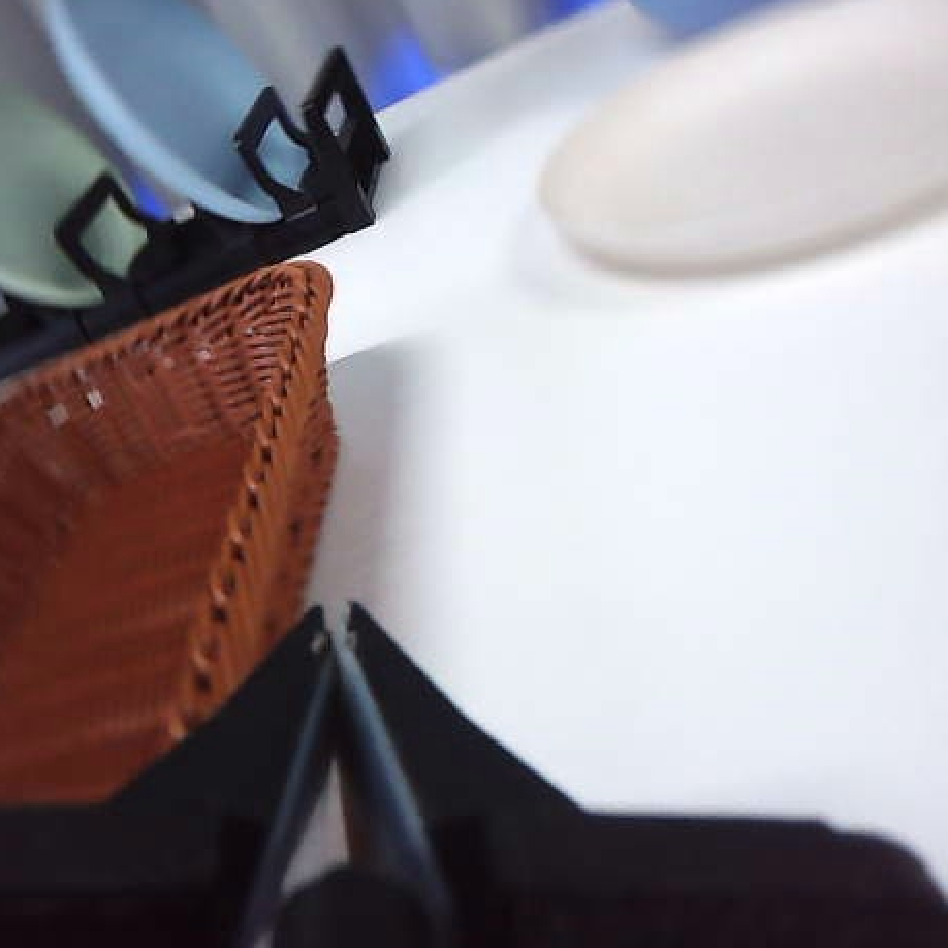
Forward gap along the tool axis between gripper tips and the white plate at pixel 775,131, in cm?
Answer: 30.9 centimeters
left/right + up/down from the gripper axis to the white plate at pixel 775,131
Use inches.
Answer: 7.5 inches right, 2.1 inches up
